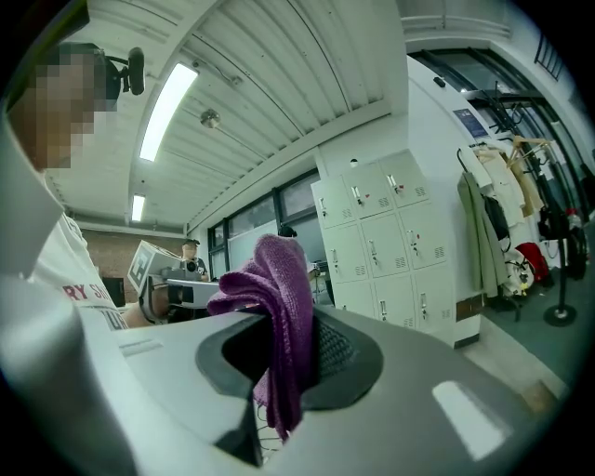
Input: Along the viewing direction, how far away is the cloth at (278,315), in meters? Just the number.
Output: 0.08
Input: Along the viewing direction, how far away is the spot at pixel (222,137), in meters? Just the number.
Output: 1.47
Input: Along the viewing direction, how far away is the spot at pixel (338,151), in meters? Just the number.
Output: 1.60
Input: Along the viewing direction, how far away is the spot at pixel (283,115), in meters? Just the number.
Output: 1.41
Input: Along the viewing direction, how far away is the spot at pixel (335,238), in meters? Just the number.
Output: 1.12
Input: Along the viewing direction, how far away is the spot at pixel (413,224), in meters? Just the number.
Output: 0.85
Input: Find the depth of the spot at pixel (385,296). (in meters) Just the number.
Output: 0.90
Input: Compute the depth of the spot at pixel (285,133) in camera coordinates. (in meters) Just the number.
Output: 1.69
